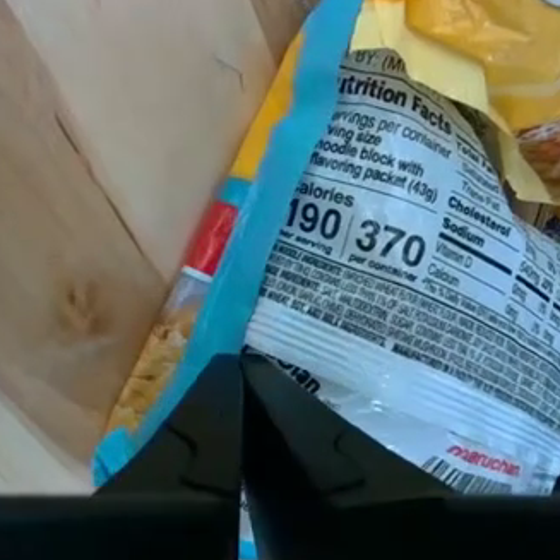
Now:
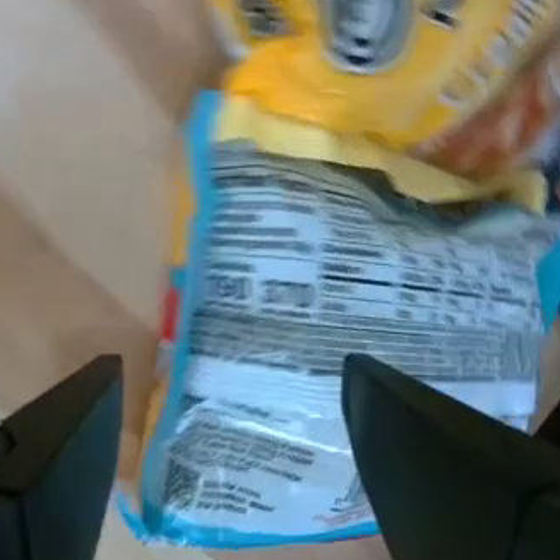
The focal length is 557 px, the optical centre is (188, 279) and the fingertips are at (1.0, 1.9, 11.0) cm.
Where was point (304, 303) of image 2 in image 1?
[411, 261]
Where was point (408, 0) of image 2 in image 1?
out of view
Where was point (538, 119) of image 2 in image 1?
out of view
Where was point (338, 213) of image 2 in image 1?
[470, 167]
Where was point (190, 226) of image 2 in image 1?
[277, 131]
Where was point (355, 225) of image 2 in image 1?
[486, 188]
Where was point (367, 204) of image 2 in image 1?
[494, 177]
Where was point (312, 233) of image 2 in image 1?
[441, 179]
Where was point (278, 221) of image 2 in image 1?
[405, 152]
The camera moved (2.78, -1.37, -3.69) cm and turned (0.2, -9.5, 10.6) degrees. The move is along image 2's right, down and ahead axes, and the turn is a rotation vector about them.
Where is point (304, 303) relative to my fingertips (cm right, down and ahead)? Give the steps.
Match in image 1: (411, 261)
Lens distortion: small
Without the rotation = (411, 261) rotated by (-0.2, 9.5, -10.6) degrees = (518, 208)
Parallax in x = 518 - 304 = 214 px
Pixels from centre = 518 - 188 = 330 px
Depth = (focal length · move right - pixels from centre · move ahead) / parallax = (557 · 2.78 - 330 · (-3.69)) / 214 = (1548.46 - (-1217.7)) / 214 = 2766.16 / 214 = 12.9 cm
Right of the camera = (x - centre x) · depth / focal length = (304 - 188) · 12.9 / 557 = 2.7 cm
Down from the camera = (y - centre y) · depth / focal length = (303 - 279) · 12.9 / 557 = 0.6 cm
From the fingertips = (right, down, depth) - fingertips = (2.7, 0.6, 12.9) - (1.0, 1.9, 11.0) = (1.7, -1.3, 1.9) cm
Between the fingers? no
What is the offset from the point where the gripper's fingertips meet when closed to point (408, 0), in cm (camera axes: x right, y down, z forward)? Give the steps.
Match in image 1: out of view, so can't triangulate
Depth ≈ 11.7 cm
Right of the camera = (x - centre x) · depth / focal length = (408 - 188) · 11.7 / 557 = 4.6 cm
Down from the camera = (y - centre y) · depth / focal length = (0 - 279) · 11.7 / 557 = -5.9 cm
From the fingertips = (right, down, depth) - fingertips = (4.6, -5.9, 11.7) - (1.0, 1.9, 11.0) = (3.6, -7.8, 0.7) cm
Between the fingers? no
